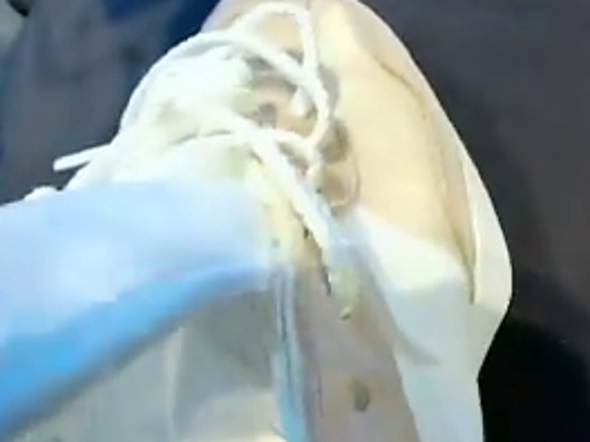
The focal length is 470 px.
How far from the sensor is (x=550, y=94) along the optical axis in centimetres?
16.5

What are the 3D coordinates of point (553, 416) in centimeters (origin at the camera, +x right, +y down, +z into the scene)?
(8.5, 6.5, 13.0)

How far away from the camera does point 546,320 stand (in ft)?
0.462

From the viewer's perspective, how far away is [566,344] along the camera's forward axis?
0.444ft

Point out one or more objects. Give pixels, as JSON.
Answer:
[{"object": "sneaker", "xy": [392, 226]}]

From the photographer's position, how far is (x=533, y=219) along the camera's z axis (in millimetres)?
153

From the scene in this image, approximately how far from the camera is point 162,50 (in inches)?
10.55

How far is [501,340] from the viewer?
0.145m

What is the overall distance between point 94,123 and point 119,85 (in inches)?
1.02

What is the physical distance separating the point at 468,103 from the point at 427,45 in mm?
37

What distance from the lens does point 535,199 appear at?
0.155m

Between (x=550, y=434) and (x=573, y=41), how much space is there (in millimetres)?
164

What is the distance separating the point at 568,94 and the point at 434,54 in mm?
59

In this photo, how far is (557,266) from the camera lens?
5.69 inches

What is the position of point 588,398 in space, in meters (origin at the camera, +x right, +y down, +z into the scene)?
(0.097, 0.058, 0.126)
